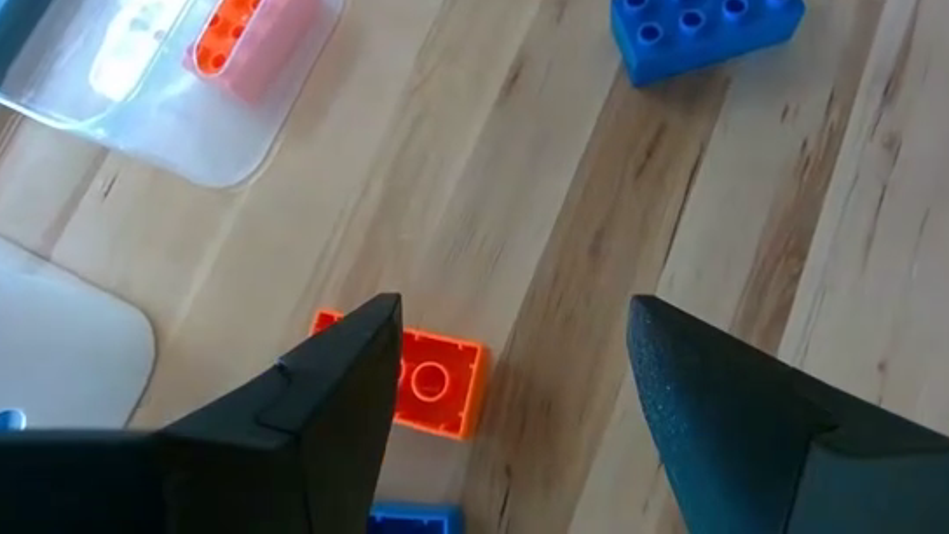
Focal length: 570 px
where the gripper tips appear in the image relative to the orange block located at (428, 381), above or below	Above.
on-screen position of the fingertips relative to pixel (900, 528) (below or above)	Above.
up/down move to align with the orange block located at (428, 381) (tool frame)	0.062 meters down.
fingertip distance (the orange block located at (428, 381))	0.096 meters.
